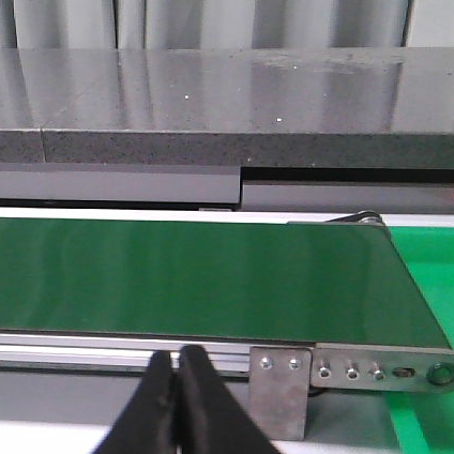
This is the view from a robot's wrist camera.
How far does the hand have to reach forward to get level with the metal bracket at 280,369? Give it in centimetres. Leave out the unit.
15.5
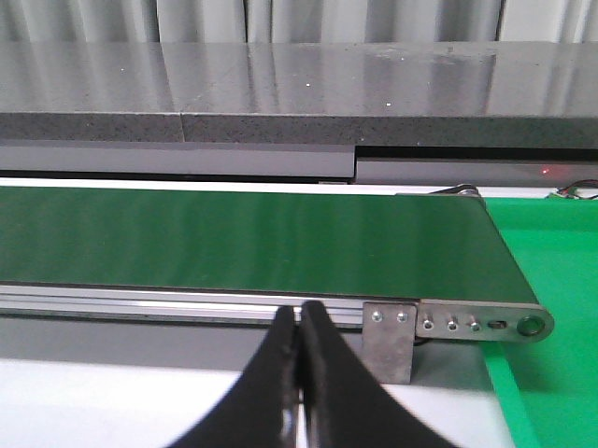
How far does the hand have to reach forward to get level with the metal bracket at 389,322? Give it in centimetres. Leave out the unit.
15.5
